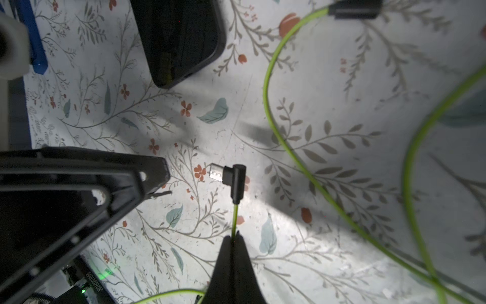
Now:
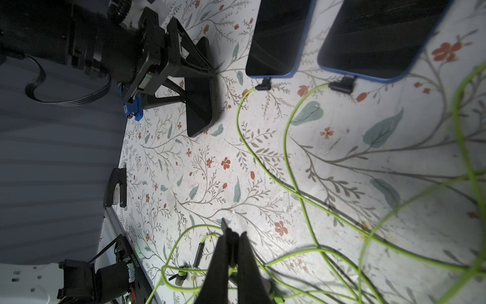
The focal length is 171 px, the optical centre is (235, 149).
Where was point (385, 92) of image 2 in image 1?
out of view
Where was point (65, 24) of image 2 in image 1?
moved
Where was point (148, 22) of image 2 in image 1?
moved
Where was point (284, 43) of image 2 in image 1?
out of view
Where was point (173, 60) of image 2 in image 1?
moved
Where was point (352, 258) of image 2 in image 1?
out of view
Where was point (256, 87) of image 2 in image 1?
[330, 9]
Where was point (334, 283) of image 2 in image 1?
out of view
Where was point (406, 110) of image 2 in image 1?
out of view
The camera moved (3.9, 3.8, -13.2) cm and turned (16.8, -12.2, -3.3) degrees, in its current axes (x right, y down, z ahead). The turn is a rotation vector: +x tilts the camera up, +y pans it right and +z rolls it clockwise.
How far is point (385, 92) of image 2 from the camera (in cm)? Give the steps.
In image 1: out of view, so can't triangulate
Depth ≈ 13.6 cm
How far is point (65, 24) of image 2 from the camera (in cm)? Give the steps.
In image 1: it moved, so can't triangulate
Depth ≈ 14.8 cm
